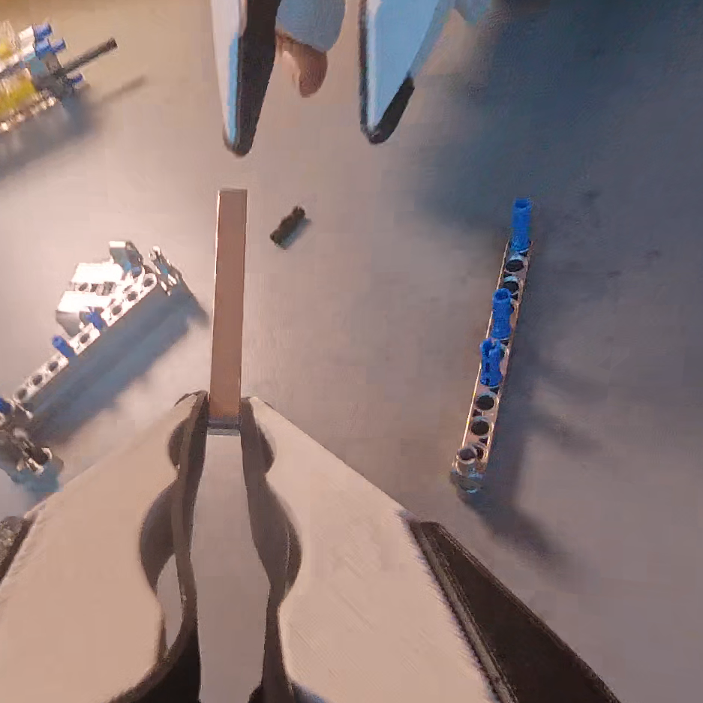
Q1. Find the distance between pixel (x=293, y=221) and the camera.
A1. It's about 0.243 m away.

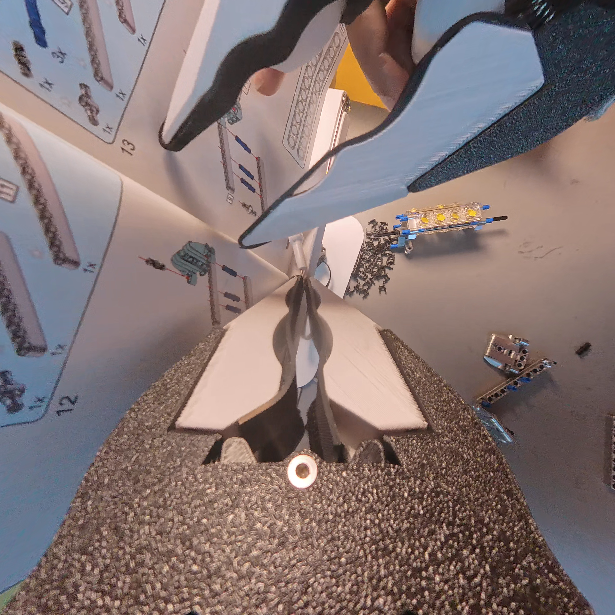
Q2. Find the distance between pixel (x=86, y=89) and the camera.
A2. It's about 0.072 m away.

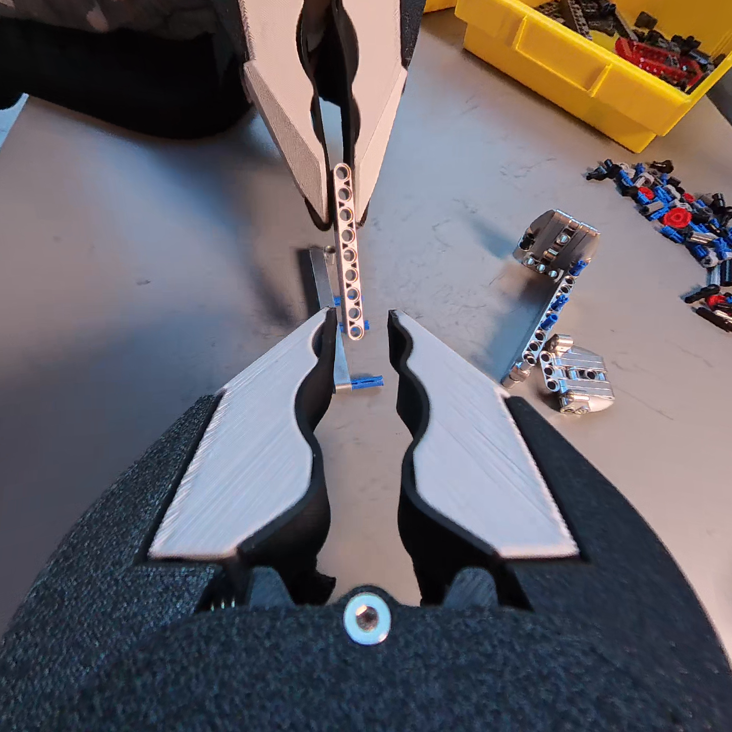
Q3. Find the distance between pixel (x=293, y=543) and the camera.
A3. It's about 0.070 m away.

